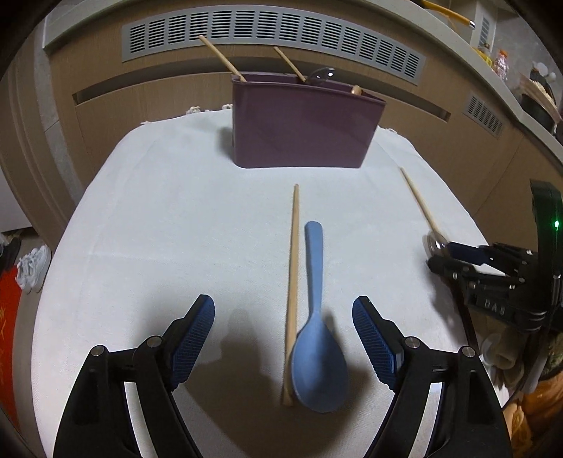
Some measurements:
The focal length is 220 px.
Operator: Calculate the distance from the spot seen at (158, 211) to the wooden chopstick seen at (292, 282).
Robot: 5.7 inches
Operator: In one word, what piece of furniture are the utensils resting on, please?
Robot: Table
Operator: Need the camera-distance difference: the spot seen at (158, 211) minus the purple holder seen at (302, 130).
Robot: -1.4 inches
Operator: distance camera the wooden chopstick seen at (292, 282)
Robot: 6.3 inches
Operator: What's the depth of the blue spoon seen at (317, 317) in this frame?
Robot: 5.6 inches
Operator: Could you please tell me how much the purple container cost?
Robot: I can't tell what it cost from the photo.
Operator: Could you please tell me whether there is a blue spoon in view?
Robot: Yes, there is a blue spoon in view.
